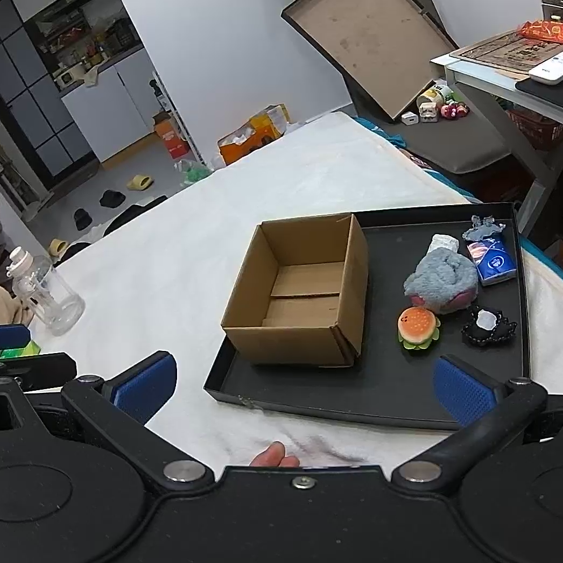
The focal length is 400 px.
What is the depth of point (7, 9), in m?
2.167
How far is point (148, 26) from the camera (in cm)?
149.8
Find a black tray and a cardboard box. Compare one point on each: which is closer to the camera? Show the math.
Black tray: at (387, 388), depth: about 47.1 cm
Cardboard box: at (297, 298), depth: about 61.3 cm
Compare the depths: 47.1 < 61.3
Closer to the camera: black tray
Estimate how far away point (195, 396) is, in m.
0.560
